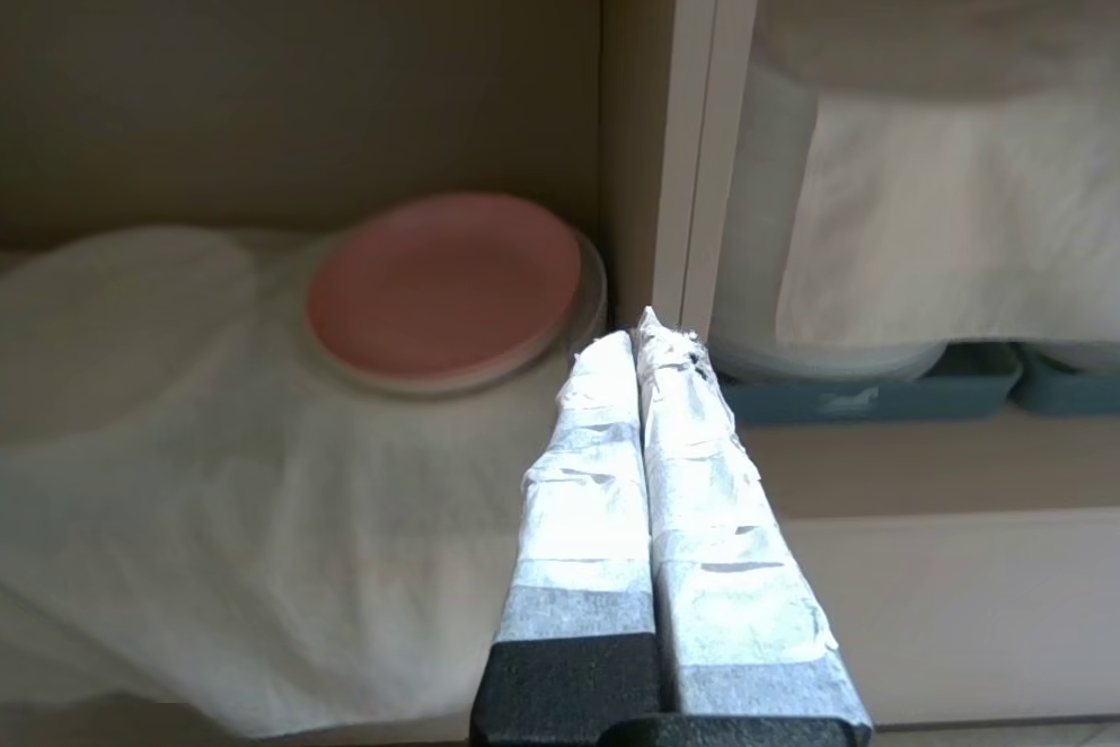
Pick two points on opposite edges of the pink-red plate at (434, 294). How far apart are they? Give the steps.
Actual span ~ 18.6 cm
Opposite edges: (307, 310), (578, 277)
Span in the image = sqrt((578 - 307)**2 + (310 - 277)**2) = 273 px
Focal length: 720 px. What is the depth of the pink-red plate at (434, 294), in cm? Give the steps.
Depth = focal length * actual span / span in the image = 720 * 18.6 / 273 = 49.1 cm
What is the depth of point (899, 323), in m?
0.469
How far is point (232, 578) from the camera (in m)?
0.468
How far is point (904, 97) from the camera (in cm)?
38.7
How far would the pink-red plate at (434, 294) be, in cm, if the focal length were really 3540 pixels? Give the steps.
Depth = focal length * actual span / span in the image = 3540 * 18.6 / 273 = 241.2 cm
